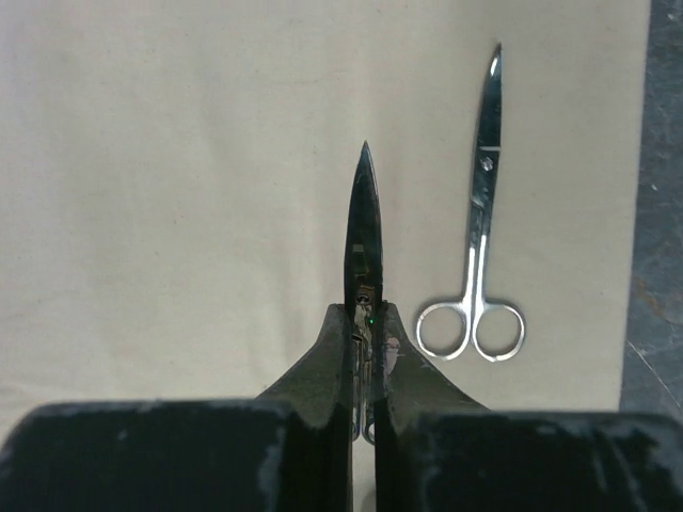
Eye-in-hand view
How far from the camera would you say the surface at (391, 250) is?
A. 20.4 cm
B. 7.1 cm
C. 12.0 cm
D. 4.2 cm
A.
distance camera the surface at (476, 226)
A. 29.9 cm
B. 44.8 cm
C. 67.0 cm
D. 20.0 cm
D.
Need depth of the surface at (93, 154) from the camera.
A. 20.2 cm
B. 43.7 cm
A.
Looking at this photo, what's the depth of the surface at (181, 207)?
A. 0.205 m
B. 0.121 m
A.
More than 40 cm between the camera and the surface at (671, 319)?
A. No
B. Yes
A.
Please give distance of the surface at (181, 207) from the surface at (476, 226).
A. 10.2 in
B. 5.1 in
B.
